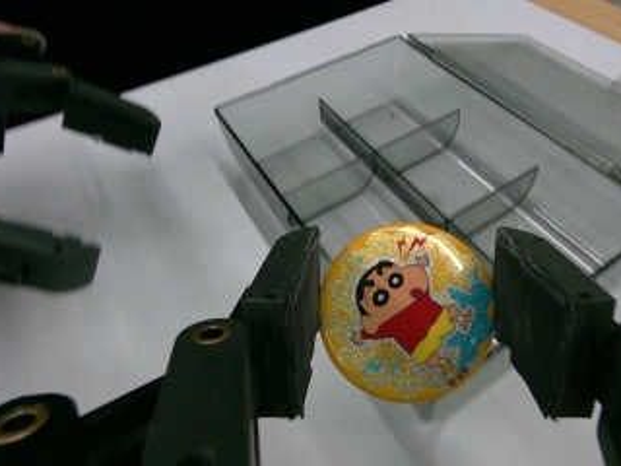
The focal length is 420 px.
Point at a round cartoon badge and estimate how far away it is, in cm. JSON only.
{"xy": [406, 303], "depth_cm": 8.7}
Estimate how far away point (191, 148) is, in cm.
27.4
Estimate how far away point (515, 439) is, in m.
0.157
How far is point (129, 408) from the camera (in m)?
0.061
